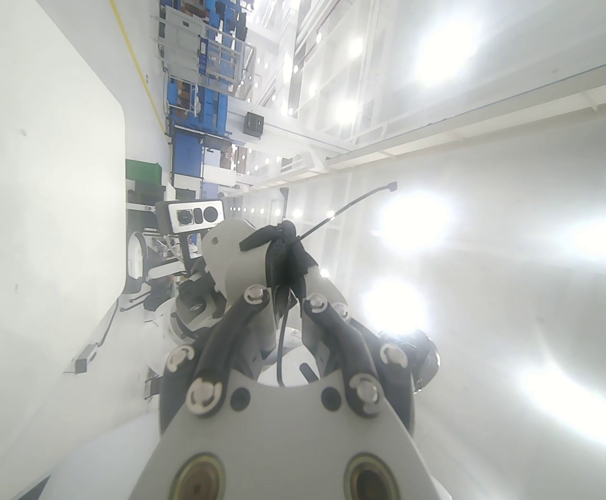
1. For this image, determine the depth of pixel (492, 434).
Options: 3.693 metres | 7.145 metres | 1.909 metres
1.909 metres
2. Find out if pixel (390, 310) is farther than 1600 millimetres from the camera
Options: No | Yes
Yes
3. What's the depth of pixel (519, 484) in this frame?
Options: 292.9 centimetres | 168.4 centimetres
168.4 centimetres
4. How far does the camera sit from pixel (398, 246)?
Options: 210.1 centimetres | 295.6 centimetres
295.6 centimetres
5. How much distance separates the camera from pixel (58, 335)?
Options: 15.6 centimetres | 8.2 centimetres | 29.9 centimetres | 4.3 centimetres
29.9 centimetres
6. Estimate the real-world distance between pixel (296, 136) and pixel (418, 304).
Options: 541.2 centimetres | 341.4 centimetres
341.4 centimetres
